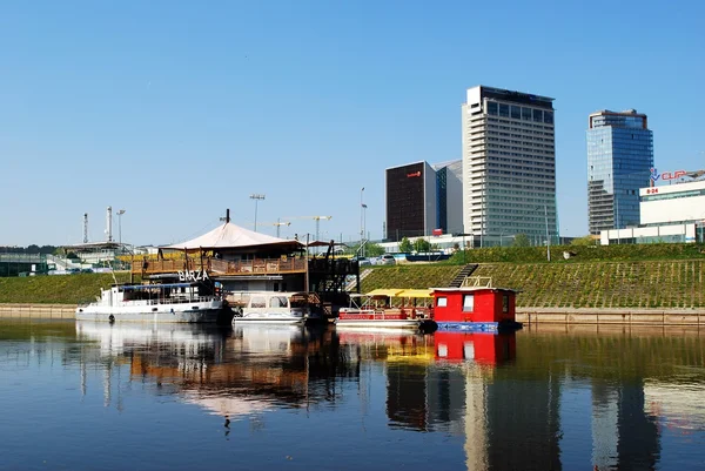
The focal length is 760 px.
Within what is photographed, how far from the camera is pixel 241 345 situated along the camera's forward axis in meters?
47.6

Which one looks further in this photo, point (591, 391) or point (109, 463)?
point (591, 391)

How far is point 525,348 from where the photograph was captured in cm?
4416

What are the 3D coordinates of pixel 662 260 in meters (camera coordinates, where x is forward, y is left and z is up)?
(76.06, -31.01, -2.47)

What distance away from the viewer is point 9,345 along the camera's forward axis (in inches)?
1961

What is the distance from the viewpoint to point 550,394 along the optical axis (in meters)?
27.1

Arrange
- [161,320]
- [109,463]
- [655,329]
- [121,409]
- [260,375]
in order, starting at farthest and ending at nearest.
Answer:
1. [161,320]
2. [655,329]
3. [260,375]
4. [121,409]
5. [109,463]

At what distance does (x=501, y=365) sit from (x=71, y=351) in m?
25.9

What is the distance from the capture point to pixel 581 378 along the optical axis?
31.0 metres

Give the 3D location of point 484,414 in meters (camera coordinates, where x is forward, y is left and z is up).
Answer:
(23.39, -4.07, -5.50)

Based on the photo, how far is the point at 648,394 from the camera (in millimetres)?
27031

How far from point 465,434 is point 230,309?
52.6m

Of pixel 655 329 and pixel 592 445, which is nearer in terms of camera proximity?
pixel 592 445

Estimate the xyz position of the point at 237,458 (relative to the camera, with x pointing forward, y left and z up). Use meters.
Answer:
(18.34, 2.77, -5.39)

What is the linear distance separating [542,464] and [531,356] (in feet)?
73.3

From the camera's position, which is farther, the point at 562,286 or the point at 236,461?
the point at 562,286

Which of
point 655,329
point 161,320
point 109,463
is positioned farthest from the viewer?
point 161,320

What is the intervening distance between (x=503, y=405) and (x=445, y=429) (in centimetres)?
403

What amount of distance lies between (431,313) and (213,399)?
3628 centimetres

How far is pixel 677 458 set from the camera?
59.3 ft

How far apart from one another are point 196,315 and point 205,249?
10.5m

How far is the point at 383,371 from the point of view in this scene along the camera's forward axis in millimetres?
33531

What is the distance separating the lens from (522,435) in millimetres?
20531
